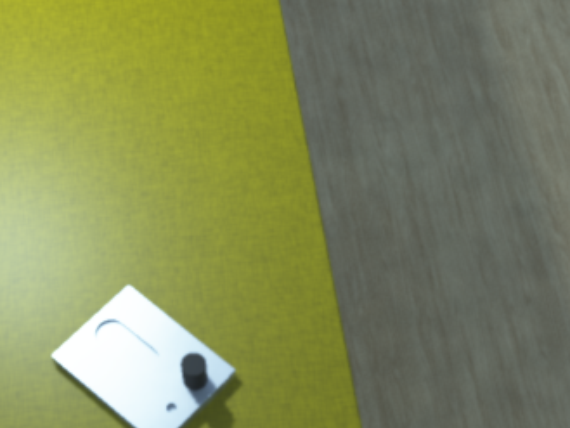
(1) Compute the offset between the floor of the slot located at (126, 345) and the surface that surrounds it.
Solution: ~0.3 cm
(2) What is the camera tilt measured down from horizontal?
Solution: ~55 degrees
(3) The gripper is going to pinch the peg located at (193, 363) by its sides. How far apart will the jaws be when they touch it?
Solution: ~2.0 cm
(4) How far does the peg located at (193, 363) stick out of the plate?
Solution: ~2.6 cm
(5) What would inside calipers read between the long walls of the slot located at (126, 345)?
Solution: ~2.5 cm
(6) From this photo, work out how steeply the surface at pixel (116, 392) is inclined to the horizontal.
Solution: ~0 degrees
